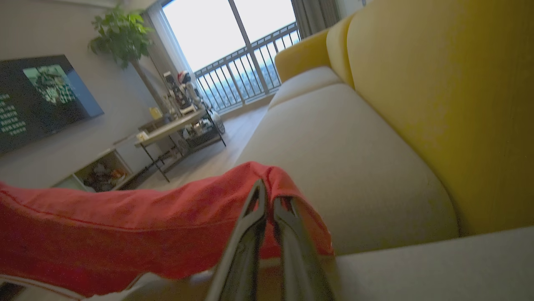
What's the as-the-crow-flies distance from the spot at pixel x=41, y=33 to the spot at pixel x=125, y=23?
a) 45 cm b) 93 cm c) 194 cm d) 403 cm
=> b
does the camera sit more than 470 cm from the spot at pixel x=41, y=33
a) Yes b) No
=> b
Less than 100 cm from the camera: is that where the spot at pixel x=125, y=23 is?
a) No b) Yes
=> a
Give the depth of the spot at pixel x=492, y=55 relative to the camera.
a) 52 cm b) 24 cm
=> b
